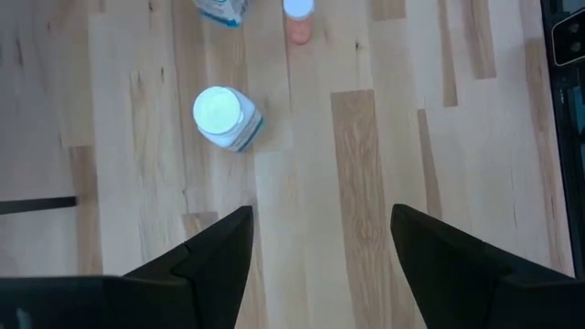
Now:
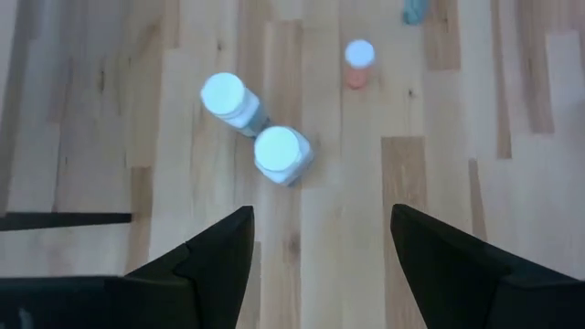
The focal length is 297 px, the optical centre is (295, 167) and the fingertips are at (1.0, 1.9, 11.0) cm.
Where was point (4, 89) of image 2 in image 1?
out of view
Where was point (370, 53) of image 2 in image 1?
[310, 4]
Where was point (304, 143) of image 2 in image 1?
[249, 105]
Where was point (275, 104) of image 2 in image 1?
[218, 65]
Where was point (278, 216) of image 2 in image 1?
[232, 184]
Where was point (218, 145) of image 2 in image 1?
[162, 113]
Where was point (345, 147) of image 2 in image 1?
[294, 106]
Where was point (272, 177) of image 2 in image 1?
[220, 143]
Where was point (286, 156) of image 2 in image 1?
[231, 120]
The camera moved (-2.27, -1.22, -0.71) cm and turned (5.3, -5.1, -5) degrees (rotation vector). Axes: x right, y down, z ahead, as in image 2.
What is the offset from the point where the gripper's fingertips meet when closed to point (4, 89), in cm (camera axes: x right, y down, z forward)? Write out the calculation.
Same point in image 1: out of view, so can't triangulate
Depth ≈ 21.5 cm
Right of the camera ≈ -21.3 cm
Down from the camera ≈ -5.7 cm
From the fingertips = (right, down, depth) - fingertips = (-21.3, -5.7, 21.5) - (1.0, 1.9, 11.0) = (-22.3, -7.6, 10.5) cm
Between the fingers? no
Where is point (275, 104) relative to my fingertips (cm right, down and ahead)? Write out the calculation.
Same point in image 1: (218, 65)
Lens distortion: small
Without the rotation = (218, 65) rotated by (-5.3, 5.1, 5) degrees = (255, 91)
Parallax in x = 255 - 275 = -20 px
Pixels from centre = 255 - 295 = -40 px
Depth = (focal length × move right - pixels from centre × move ahead) / parallax = (297 × (-2.27) - (-40) × (-0.71)) / (-20) = (-674.19 - 28.4) / (-20) = -702.59 / (-20) = 35.1 cm
Right of the camera = (x - centre x) × depth / focal length = (275 - 295) × 35.1 / 297 = -2.4 cm
Down from the camera = (y - centre y) × depth / focal length = (104 - 167) × 35.1 / 297 = -7.4 cm
From the fingertips = (right, down, depth) - fingertips = (-2.4, -7.4, 35.1) - (1.0, 1.9, 11.0) = (-3.4, -9.3, 24.1) cm
Between the fingers? no
